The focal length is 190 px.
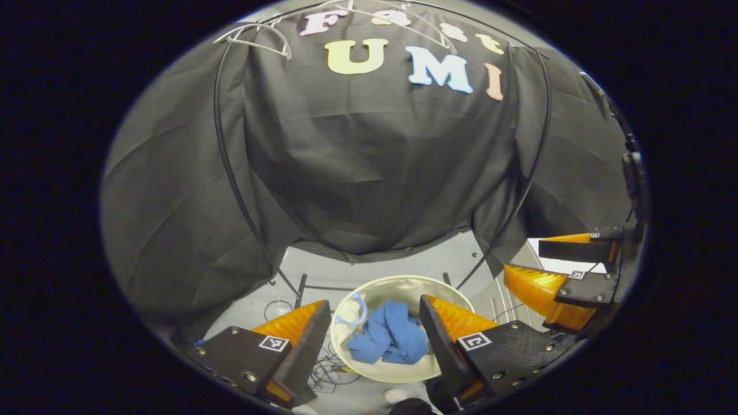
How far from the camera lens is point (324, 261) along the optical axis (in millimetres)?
1133

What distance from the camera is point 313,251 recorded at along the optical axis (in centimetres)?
115.9

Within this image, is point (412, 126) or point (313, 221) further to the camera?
point (313, 221)

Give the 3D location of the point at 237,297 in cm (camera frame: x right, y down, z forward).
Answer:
(-81.5, 61.5, 80.8)

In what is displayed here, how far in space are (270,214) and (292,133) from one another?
0.547 m

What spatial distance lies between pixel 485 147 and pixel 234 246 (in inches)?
55.65

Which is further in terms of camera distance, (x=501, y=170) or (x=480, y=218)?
(x=480, y=218)

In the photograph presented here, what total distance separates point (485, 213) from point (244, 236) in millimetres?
1536

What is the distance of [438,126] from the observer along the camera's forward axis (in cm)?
70.3

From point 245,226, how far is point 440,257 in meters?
1.283

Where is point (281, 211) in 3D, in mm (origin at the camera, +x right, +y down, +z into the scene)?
(-525, 6, 1019)

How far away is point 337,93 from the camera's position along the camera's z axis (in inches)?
24.04

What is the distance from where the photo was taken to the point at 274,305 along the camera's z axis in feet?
2.798

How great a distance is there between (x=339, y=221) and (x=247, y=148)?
0.691 meters

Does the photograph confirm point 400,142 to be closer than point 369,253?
Yes

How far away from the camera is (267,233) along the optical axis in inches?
38.48

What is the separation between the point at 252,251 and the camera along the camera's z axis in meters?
0.856

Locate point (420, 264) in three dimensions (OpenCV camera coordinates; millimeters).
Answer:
(354, 426, 1182)

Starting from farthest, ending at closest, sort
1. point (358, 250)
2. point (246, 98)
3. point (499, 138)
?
point (358, 250) → point (499, 138) → point (246, 98)

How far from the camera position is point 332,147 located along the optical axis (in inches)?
30.03

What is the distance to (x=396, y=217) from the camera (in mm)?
995

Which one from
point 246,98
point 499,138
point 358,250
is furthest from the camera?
point 358,250

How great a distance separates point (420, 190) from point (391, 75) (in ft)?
2.114
